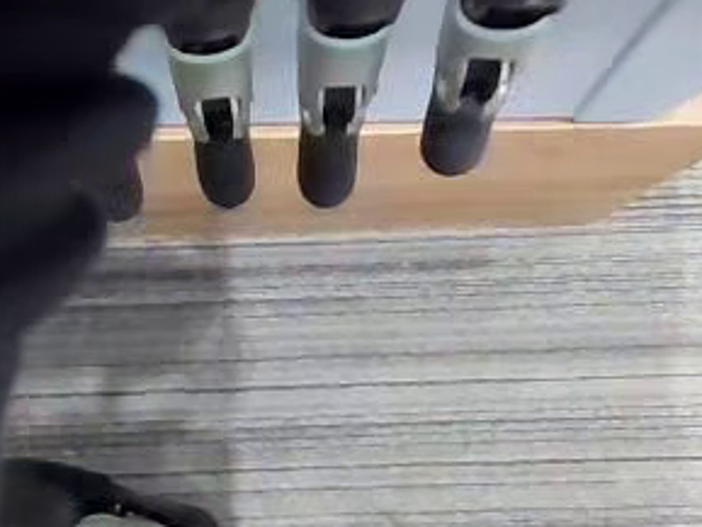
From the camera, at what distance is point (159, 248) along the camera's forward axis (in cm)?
57.7

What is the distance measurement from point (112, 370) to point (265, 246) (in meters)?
0.153

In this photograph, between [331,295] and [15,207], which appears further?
[331,295]

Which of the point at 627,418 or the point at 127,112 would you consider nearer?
the point at 127,112

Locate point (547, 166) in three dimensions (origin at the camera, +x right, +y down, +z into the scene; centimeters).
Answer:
(11.5, -5.8, 50.6)

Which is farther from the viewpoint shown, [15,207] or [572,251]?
[572,251]

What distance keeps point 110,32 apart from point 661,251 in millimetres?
655

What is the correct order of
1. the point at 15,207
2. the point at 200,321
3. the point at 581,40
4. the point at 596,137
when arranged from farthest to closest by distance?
1. the point at 200,321
2. the point at 596,137
3. the point at 581,40
4. the point at 15,207

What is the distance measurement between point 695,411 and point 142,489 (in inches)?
16.60

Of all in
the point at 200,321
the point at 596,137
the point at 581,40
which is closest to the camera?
the point at 581,40

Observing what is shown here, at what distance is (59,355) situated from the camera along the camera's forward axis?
1.774 feet

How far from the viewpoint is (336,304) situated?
1.960ft

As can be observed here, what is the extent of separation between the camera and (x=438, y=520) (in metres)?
0.587

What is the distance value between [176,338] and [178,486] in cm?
11.0

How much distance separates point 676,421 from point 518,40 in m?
0.518

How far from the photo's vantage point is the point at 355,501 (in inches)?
22.66

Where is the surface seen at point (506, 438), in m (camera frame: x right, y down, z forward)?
(0.113, 0.132, 0.611)

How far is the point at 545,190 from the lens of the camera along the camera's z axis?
0.553 meters

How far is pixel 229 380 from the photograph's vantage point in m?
0.570

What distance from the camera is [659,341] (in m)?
0.653

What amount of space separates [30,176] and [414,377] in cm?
55.8

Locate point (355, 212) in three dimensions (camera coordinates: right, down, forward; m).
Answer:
(0.002, -0.038, 0.585)

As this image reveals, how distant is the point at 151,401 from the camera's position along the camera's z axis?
55.1 centimetres
